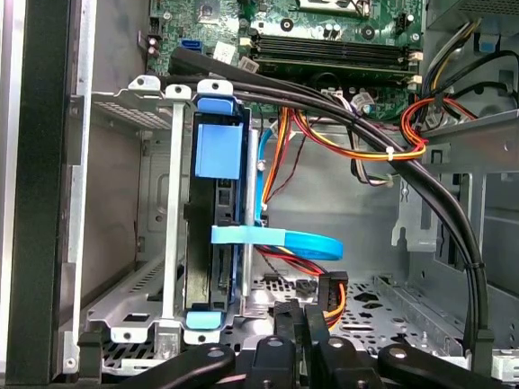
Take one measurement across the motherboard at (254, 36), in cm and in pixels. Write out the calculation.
True span ≈ 24.2 cm
Endpoints: (148, 35), (421, 39)
Span in the image = sqrt((421 - 148)^2 + (39 - 35)^2) = 273 px
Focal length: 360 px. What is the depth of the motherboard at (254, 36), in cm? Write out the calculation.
Depth = focal length * true span / span in the image = 360 * 24.2 / 273 = 31.9 cm
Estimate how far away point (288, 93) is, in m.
0.25
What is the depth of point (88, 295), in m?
0.21
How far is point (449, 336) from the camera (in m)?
0.20
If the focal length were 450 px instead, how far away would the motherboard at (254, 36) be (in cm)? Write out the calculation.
Depth = focal length * true span / span in the image = 450 * 24.2 / 273 = 39.9 cm
